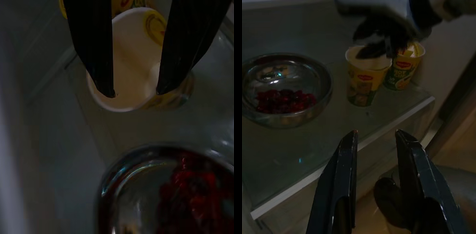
Q1. Who's farther from the camera here, the surface at x=401, y=17 or the surface at x=419, y=178?
A1. The surface at x=401, y=17.

Q2. What depth does the camera see the surface at x=279, y=66 at (cm)?
A2. ~40.8 cm.

Q3. Work out whether the surface at x=284, y=99 or the surface at x=408, y=103 is the more distant one.
A3. The surface at x=408, y=103.

Q4. Depth estimate for the surface at x=386, y=63, please. Answer in cm.
A4. ~38.9 cm.

